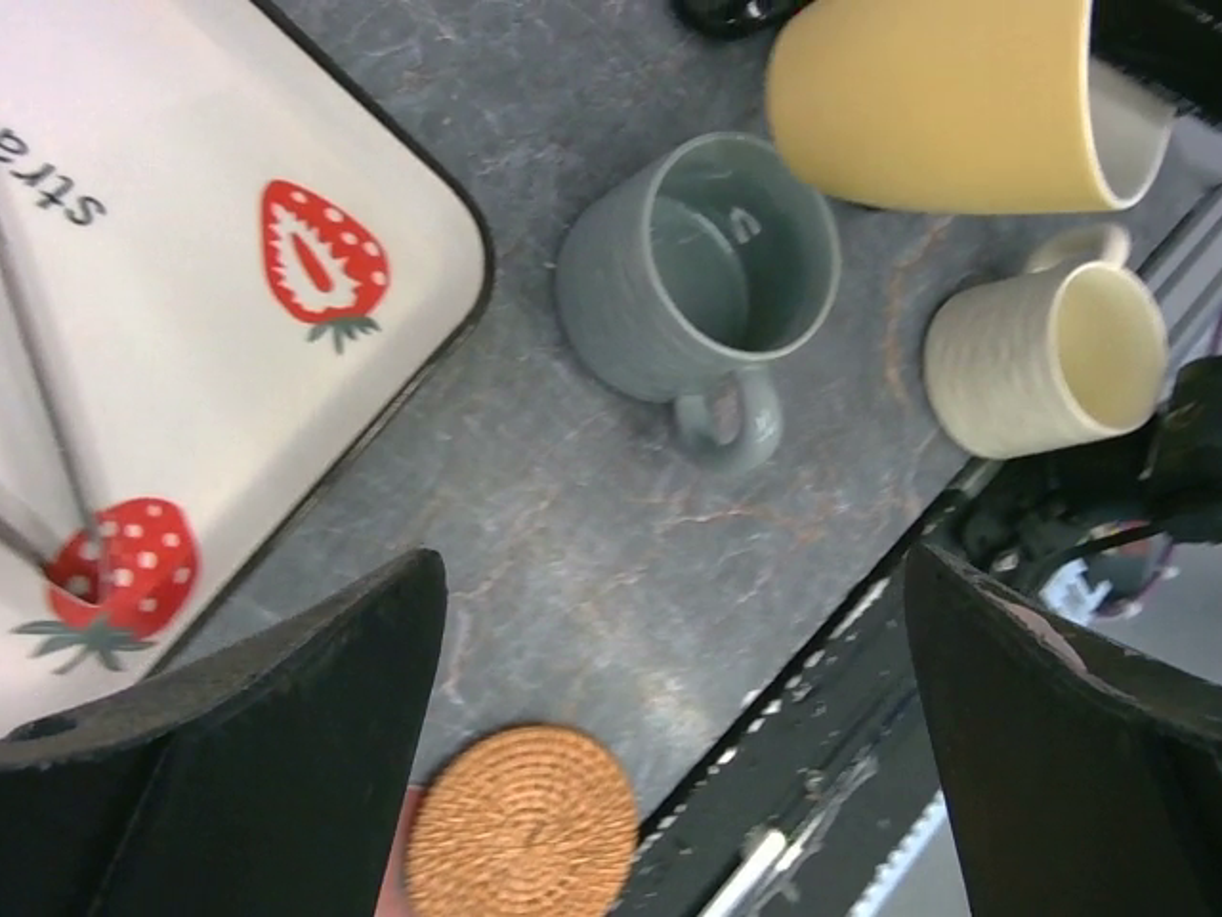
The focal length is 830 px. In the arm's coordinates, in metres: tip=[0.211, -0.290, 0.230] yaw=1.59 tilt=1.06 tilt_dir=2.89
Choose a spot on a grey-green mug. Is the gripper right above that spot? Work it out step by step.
Grey-green mug: pixel (699, 268)
Where the gripper would land: (444, 561)
Gap right in the picture ~ 0.115 m
Gap up in the picture ~ 0.140 m
Picture right, in the arm's axes = (cos(yaw), sin(yaw)) = (cos(1.59), sin(1.59)) = (-0.019, 1.000)
Picture up, in the arm's axes = (-sin(yaw), cos(yaw)) = (-1.000, -0.019)
Move = gap right * picture right + gap up * picture up = 0.115 * (-0.019, 1.000) + 0.140 * (-1.000, -0.019) = (-0.142, 0.112) m
New position = tip + move = (0.211, -0.290) + (-0.142, 0.112) = (0.069, -0.178) m
Length of the move = sqrt((-0.142)**2 + 0.112**2) = 0.181 m
Lined up (within 0.02 m)? 0.181 >= 0.02, so no
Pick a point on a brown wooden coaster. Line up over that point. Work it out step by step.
Brown wooden coaster: pixel (518, 851)
Where the gripper would land: (444, 561)
Gap right in the picture ~ 0.034 m
Gap up in the picture ~ -0.120 m
Picture right, in the arm's axes = (cos(yaw), sin(yaw)) = (cos(1.59), sin(1.59)) = (-0.019, 1.000)
Picture up, in the arm's axes = (-sin(yaw), cos(yaw)) = (-1.000, -0.019)
Move = gap right * picture right + gap up * picture up = 0.034 * (-0.019, 1.000) + (-0.120) * (-1.000, -0.019) = (0.119, 0.036) m
New position = tip + move = (0.211, -0.290) + (0.119, 0.036) = (0.330, -0.254) m
Length of the move = sqrt(0.119**2 + 0.036**2) = 0.124 m
Lined up already (within 0.02 m)? 0.124 >= 0.02, so no
